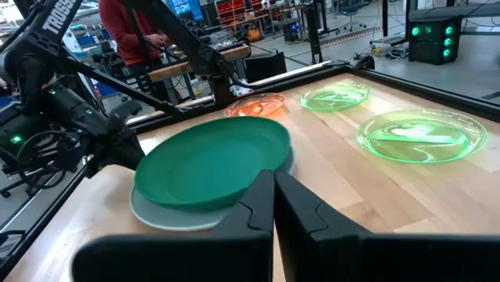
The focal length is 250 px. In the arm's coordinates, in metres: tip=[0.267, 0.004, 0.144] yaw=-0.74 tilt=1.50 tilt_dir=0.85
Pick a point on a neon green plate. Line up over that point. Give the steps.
Neon green plate: at (417, 136)
Going straight down, the gripper lands: below the image
Gap right in the image ≈ 0.216 m
Gap up in the image ≈ 0.266 m
Image right, in the arm's axes = (cos(yaw), sin(yaw)) = (cos(-0.74), sin(-0.74)) = (0.738, -0.674)
Image up, in the arm's axes = (-sin(yaw), cos(yaw)) = (0.674, 0.738)
Move = gap right × image right + gap up × image up = 0.216 × (0.738, -0.674) + 0.266 × (0.674, 0.738) = (0.339, 0.051) m
Target = tip + move = (0.267, 0.004) + (0.339, 0.051) = (0.606, 0.055) m
Length of the move = √(0.339² + 0.051²) = 0.343 m
Already lined up (within 0.02 m)? 0.343 ≥ 0.02, so no
